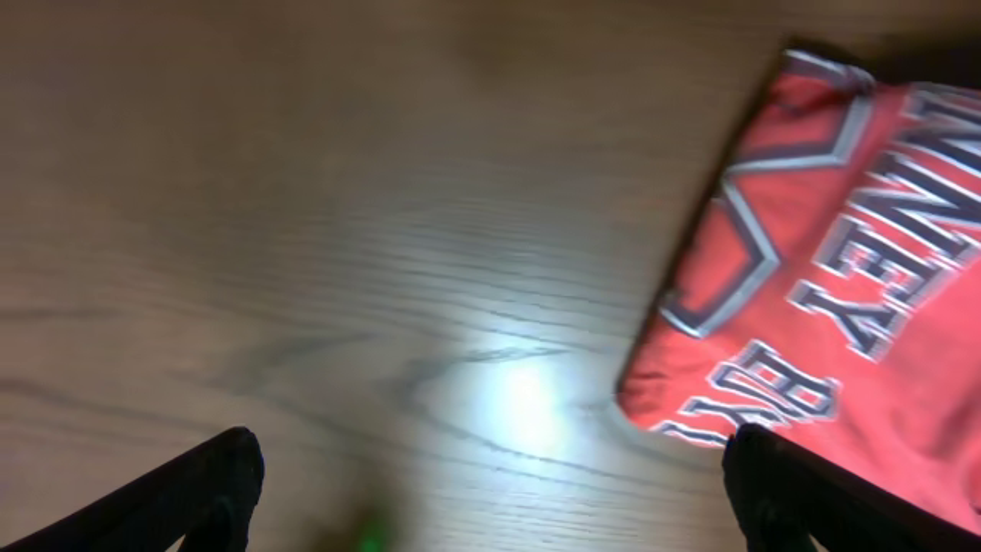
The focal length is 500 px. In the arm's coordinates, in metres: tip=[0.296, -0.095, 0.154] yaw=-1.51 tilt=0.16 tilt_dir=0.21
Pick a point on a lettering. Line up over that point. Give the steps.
Lettering: at (882, 262)
Spot straight below the gripper: (500, 246)
Gap right in the image ≈ 0.149 m
Gap up in the image ≈ 0.010 m, ignoring height (the point only appears below the landing spot because of the viewpoint)
Image right, in the arm's axes = (cos(yaw), sin(yaw)) = (cos(-1.51), sin(-1.51)) = (0.061, -0.998)
Image up, in the arm's axes = (-sin(yaw), cos(yaw)) = (0.998, 0.061)
Move = gap right × image right + gap up × image up = 0.149 × (0.061, -0.998) + 0.010 × (0.998, 0.061) = (0.019, -0.148) m
New position = tip + move = (0.296, -0.095) + (0.019, -0.148) = (0.315, -0.243) m
Length of the move = √(0.019² + (-0.148)²) = 0.149 m
Lined up before the move (within 0.02 m)? 0.149 ≥ 0.02, so no
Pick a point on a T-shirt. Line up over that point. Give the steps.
T-shirt: at (874, 292)
Spot straight below the gripper: (500, 246)
Gap right in the image ≈ 0.149 m
Gap up in the image ≈ -0.002 m
Image right, in the arm's axes = (cos(yaw), sin(yaw)) = (cos(-1.51), sin(-1.51)) = (0.061, -0.998)
Image up, in the arm's axes = (-sin(yaw), cos(yaw)) = (0.998, 0.061)
Move = gap right × image right + gap up × image up = 0.149 × (0.061, -0.998) + (-0.002) × (0.998, 0.061) = (0.007, -0.149) m
New position = tip + move = (0.296, -0.095) + (0.007, -0.149) = (0.303, -0.244) m
Length of the move = √(0.007² + (-0.149)²) = 0.149 m
Lined up before the move (within 0.02 m)? 0.149 ≥ 0.02, so no
